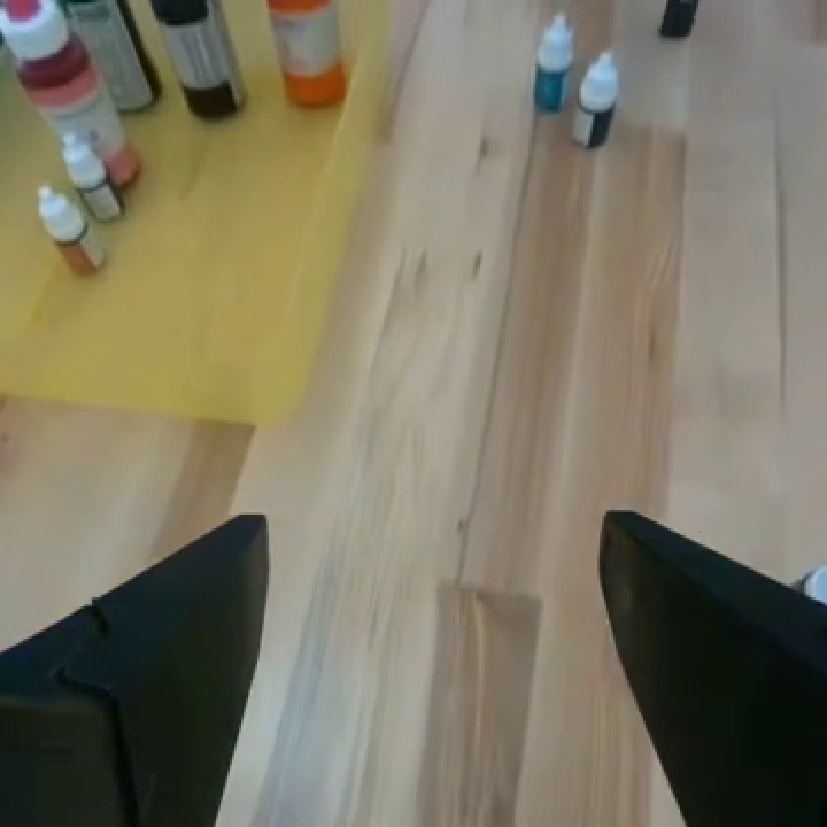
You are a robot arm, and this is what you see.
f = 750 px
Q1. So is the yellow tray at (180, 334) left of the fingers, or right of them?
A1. left

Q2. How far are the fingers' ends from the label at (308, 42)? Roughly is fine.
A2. 35 cm

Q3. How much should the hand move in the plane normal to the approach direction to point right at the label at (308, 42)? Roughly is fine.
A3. 4 cm to the left / 11 cm up

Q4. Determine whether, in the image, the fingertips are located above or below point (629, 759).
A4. above

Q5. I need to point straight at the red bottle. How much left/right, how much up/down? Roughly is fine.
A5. 15 cm to the left / 9 cm up

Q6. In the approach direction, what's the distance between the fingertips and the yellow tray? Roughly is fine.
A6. 25 cm

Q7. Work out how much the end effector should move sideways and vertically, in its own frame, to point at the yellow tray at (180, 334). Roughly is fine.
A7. 10 cm to the left / 3 cm down

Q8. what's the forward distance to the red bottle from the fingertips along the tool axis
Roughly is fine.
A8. 27 cm

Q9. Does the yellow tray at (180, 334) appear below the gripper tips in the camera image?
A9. no

